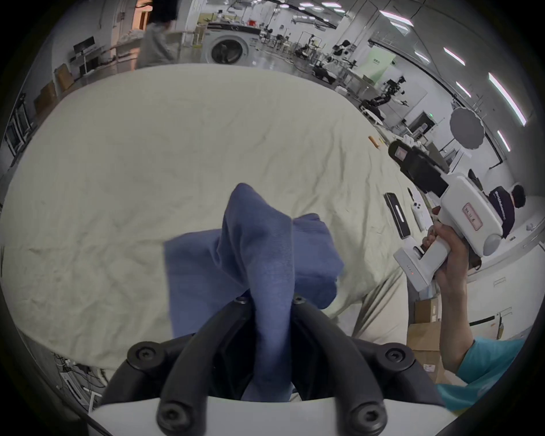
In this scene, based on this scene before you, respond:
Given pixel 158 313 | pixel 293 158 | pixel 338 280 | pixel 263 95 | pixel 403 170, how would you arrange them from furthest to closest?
pixel 263 95 → pixel 293 158 → pixel 338 280 → pixel 403 170 → pixel 158 313

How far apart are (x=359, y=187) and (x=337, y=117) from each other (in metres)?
0.43

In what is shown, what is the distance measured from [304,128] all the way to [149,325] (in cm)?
60.2

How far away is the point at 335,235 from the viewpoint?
326 mm

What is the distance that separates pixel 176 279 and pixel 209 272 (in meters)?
0.05

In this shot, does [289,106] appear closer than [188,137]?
No

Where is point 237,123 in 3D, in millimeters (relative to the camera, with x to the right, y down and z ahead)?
(-90, -246, 374)

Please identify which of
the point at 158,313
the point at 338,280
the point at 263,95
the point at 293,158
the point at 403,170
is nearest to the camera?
the point at 158,313

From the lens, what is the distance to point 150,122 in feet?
0.94

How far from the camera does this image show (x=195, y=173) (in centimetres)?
27.8

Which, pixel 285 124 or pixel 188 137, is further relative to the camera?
pixel 285 124

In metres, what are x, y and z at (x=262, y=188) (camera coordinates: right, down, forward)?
(-0.020, -0.059, 0.315)

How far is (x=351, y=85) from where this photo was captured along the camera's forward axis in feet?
13.46

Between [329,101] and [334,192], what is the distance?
28.18 inches

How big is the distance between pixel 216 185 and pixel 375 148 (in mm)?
766

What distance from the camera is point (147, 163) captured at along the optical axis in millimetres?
248

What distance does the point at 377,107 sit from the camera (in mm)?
2920

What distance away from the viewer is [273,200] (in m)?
0.31

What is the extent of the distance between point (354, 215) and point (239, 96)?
515 mm

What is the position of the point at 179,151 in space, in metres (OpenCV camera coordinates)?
(-0.190, -0.138, 0.283)

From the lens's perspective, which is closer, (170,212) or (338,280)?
(170,212)

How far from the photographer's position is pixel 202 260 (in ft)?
0.73

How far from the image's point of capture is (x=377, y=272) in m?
0.32
